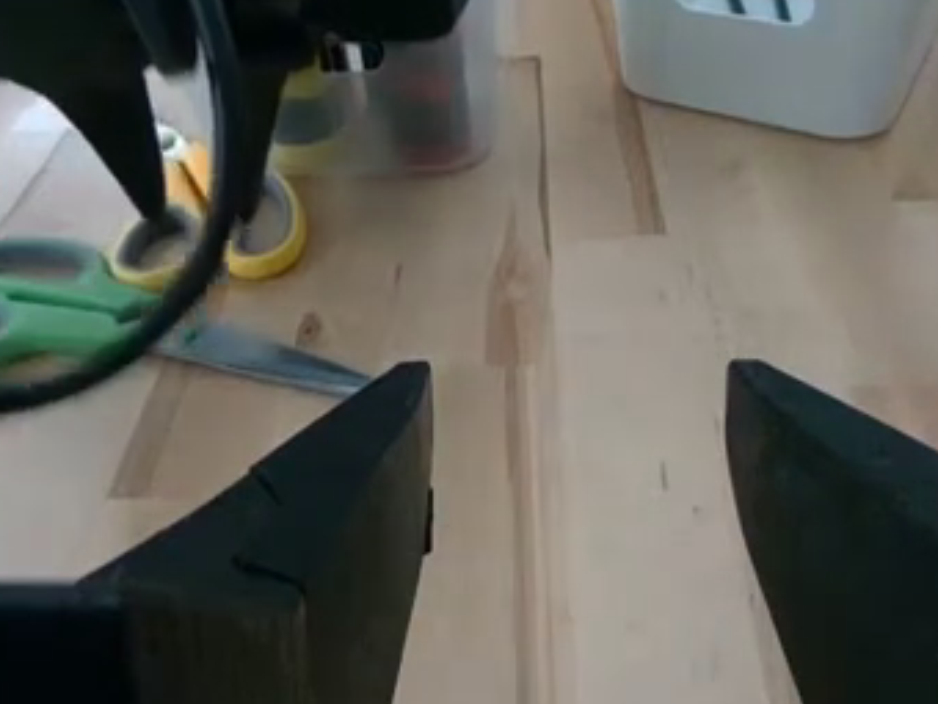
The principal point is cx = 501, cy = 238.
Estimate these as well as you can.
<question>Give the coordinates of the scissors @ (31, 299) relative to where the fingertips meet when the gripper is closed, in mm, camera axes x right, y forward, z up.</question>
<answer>[-180, 212, -3]</answer>
